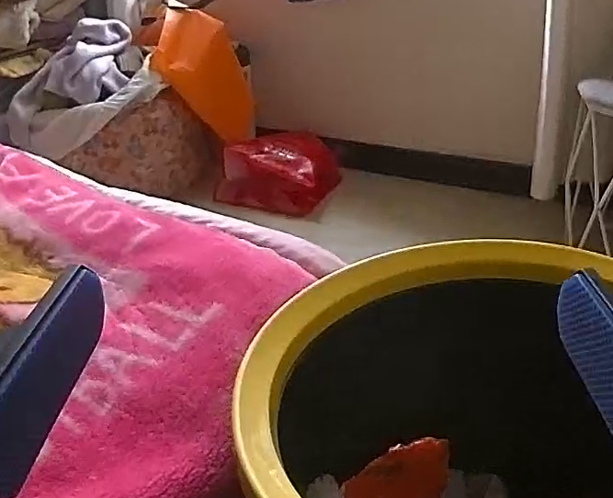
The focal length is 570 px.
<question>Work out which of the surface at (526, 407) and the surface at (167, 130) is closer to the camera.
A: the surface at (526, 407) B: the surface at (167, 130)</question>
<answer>A</answer>
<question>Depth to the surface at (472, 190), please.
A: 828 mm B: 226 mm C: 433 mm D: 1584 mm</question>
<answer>D</answer>
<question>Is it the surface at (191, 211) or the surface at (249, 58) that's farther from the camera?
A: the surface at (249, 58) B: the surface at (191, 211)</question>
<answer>A</answer>
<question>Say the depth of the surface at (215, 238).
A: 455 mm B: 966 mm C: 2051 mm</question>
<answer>A</answer>
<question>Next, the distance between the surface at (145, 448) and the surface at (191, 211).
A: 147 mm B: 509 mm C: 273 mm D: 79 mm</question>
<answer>C</answer>
